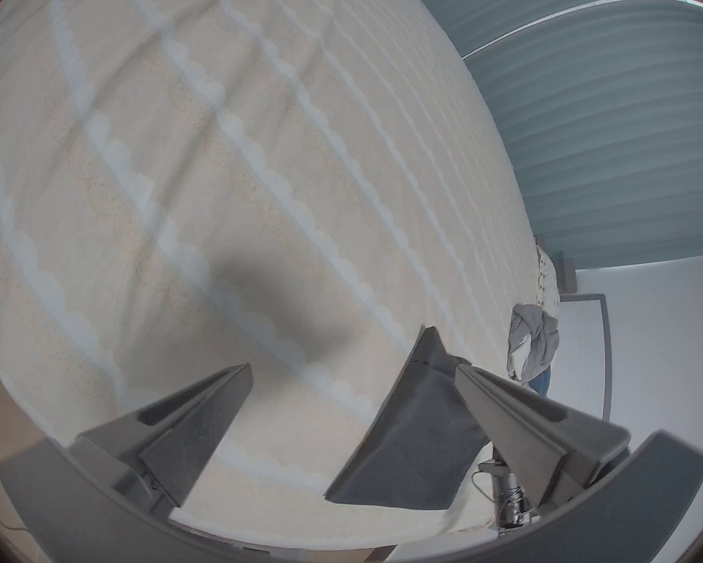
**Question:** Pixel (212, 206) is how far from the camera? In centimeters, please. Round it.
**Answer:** Looks like 11 cm.

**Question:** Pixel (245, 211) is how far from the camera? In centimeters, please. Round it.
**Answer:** The depth is 13 cm.

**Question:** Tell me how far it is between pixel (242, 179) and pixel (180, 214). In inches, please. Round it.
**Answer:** Close to 2 in.

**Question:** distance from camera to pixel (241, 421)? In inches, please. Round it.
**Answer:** Estimated at 5 in.

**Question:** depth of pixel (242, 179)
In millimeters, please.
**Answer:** Looks like 125 mm.

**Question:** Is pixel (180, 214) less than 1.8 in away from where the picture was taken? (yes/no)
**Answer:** no

